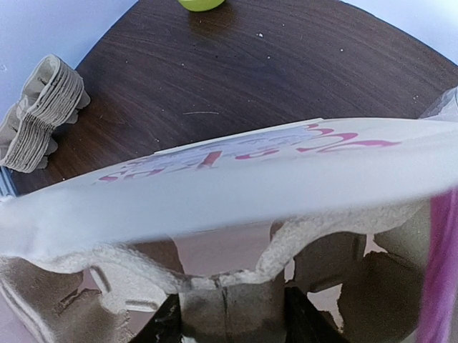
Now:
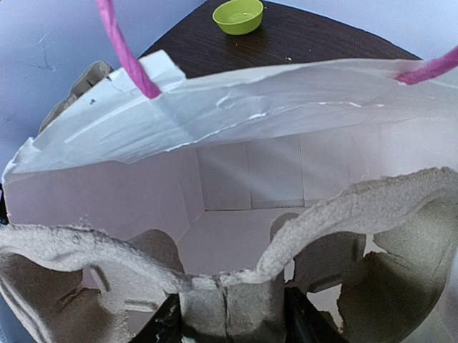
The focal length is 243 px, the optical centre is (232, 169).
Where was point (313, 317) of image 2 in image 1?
on the gripper
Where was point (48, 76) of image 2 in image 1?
out of view
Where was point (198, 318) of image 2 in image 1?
moved
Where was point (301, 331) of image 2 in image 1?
on the gripper
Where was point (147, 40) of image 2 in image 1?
[103, 24]
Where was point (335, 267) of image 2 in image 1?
on the gripper
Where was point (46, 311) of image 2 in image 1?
on the gripper
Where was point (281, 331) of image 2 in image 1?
on the gripper
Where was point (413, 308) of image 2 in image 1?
on the gripper
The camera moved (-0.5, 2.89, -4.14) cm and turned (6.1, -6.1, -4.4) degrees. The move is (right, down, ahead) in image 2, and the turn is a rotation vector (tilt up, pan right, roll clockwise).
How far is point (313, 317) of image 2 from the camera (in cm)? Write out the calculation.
Same point in image 1: it moves with the camera, so can't triangulate
Estimated depth ≈ 6.5 cm
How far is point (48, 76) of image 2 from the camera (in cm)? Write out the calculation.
Same point in image 1: out of view, so can't triangulate
Estimated depth ≈ 44.5 cm
